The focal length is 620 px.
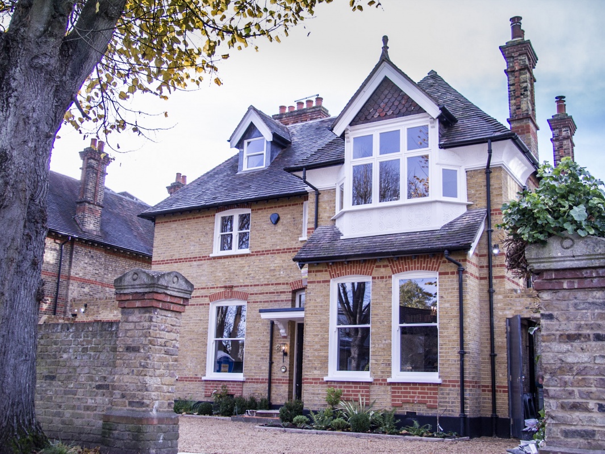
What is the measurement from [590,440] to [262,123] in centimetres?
1675

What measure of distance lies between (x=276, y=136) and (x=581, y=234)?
52.3 ft

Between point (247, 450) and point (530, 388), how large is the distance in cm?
691

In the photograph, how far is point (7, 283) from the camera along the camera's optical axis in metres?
6.81

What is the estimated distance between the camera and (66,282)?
24.1m

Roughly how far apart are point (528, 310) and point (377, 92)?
6.36 meters

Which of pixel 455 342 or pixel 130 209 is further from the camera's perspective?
pixel 130 209

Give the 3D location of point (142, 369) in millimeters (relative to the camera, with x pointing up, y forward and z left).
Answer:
(-1792, 7916, 2021)

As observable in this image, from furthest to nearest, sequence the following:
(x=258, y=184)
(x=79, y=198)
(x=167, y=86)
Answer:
(x=79, y=198) → (x=258, y=184) → (x=167, y=86)

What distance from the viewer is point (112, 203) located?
29.9 m

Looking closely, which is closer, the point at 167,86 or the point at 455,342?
the point at 167,86

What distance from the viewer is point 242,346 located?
18.5m

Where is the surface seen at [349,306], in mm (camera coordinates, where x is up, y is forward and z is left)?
(-1890, 14826, -1122)

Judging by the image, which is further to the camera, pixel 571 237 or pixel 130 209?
pixel 130 209

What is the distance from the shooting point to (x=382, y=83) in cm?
1551

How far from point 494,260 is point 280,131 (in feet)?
31.7

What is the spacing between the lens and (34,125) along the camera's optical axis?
7.11m

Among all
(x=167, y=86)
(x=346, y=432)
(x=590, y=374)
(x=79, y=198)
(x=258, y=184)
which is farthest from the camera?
(x=79, y=198)

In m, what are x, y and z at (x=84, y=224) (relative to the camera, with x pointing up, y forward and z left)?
(0.09, 25.84, 8.97)

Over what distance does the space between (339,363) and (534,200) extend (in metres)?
9.16

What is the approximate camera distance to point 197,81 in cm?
1103

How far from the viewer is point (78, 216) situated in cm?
2615

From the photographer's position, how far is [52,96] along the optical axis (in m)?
7.32
